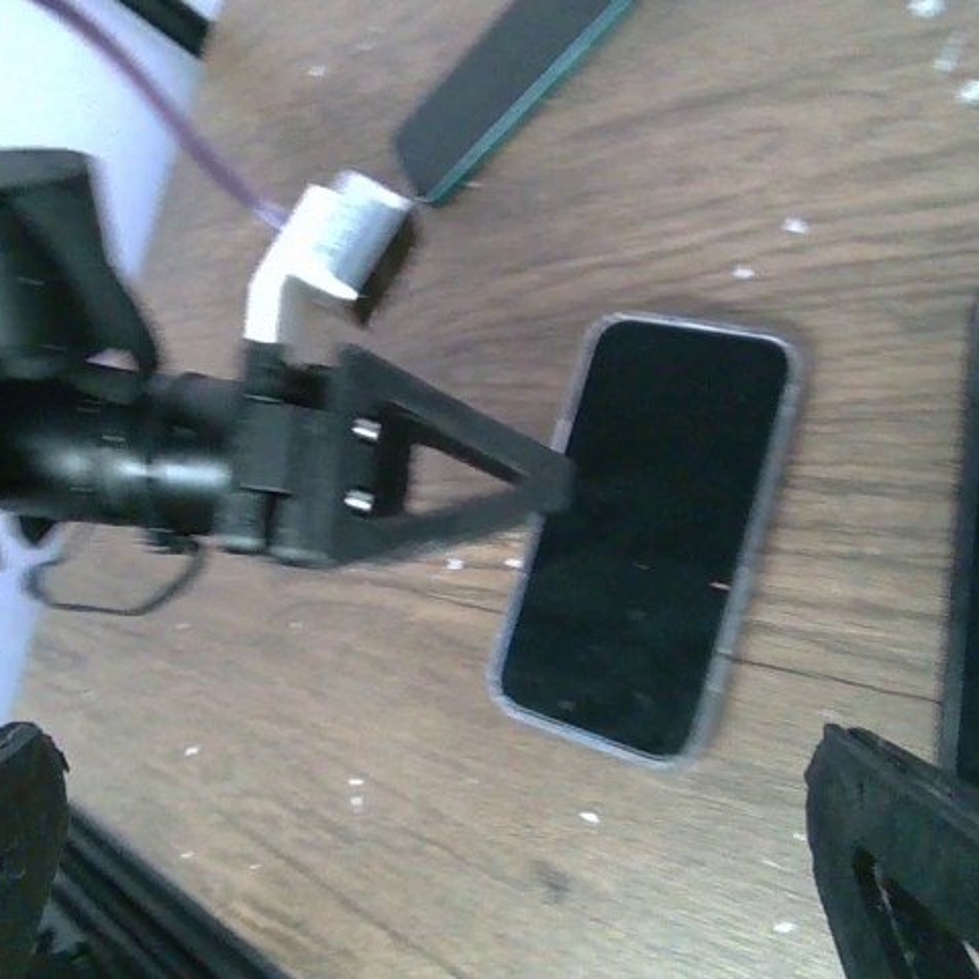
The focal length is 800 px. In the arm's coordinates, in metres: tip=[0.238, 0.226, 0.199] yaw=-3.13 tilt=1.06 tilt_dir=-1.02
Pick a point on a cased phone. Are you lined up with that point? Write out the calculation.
Cased phone: at (651, 531)
Where the gripper would land if lowered vertically: (887, 807)
Offset right in the image ≈ -0.056 m
Offset up in the image ≈ 0.093 m
Image right, in the arm's axes = (cos(yaw), sin(yaw)) = (cos(-3.13), sin(-3.13)) = (-1.000, -0.012)
Image up, in the arm's axes = (-sin(yaw), cos(yaw)) = (0.012, -1.000)
Move = offset right · image right + offset up · image up = -0.056 · (-1.000, -0.012) + 0.093 · (0.012, -1.000) = (0.057, -0.092) m
Target = tip + move = (0.238, 0.226) + (0.057, -0.092) = (0.295, 0.134) m
Length of the move = √(0.057² + (-0.092)²) = 0.108 m
Lined up (within 0.02 m)? 0.108 ≥ 0.02, so no
